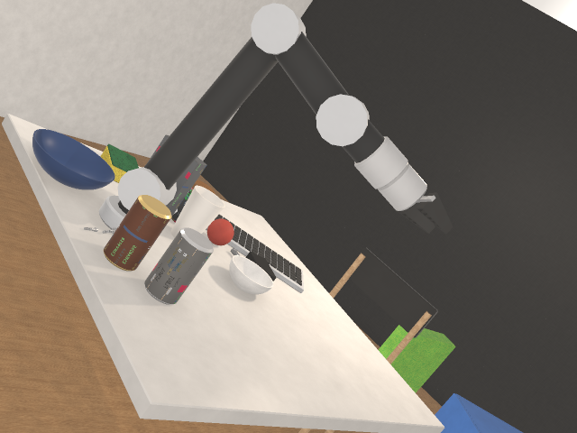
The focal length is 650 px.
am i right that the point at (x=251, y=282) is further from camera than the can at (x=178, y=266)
yep
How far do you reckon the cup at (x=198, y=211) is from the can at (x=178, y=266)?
approx. 30 cm
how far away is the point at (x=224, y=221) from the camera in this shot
approx. 148 cm
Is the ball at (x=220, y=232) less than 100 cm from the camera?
nope
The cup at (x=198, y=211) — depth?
approx. 135 cm
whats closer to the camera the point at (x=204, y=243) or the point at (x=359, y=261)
the point at (x=204, y=243)
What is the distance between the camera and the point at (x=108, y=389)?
approx. 236 cm
